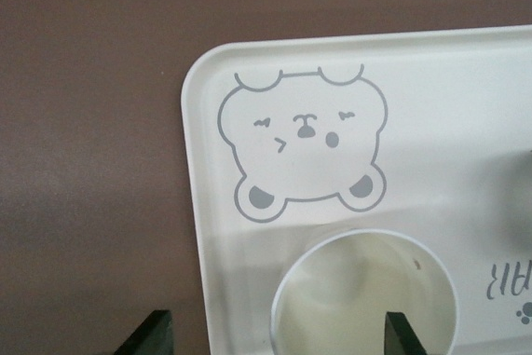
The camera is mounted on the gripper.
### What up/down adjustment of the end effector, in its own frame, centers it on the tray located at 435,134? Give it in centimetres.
You'd move 9.4 centimetres up.

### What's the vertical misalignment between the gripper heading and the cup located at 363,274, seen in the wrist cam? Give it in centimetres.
Jog 0.8 centimetres up.

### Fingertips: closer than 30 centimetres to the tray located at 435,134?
yes

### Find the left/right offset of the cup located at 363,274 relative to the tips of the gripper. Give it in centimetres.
From here, 4.9 centimetres right.

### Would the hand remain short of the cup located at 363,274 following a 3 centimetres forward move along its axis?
yes

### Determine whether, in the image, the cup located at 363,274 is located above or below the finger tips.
The cup located at 363,274 appears above the finger tips in the image.

